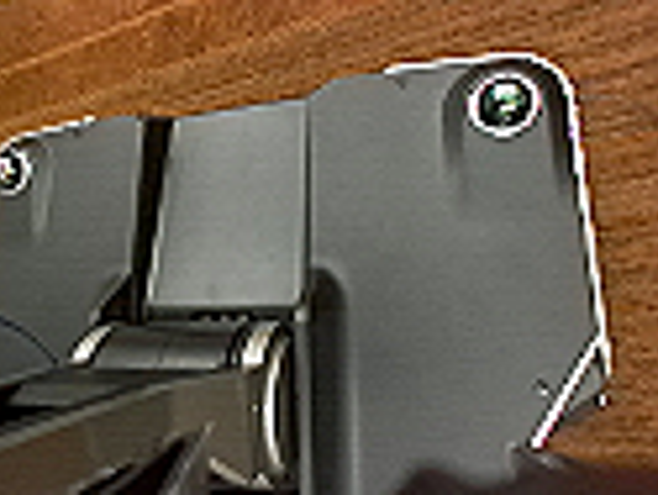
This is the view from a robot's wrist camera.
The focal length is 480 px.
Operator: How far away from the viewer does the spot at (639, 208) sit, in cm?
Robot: roughly 59.9 centimetres
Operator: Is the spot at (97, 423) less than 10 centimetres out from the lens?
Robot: nope
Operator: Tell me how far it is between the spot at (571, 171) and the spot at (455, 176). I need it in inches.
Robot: roughly 3.5 inches
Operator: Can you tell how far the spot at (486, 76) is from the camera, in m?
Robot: roughly 0.418 metres
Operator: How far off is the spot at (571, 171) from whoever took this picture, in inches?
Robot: roughly 15.6 inches
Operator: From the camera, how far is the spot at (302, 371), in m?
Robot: roughly 0.378 metres
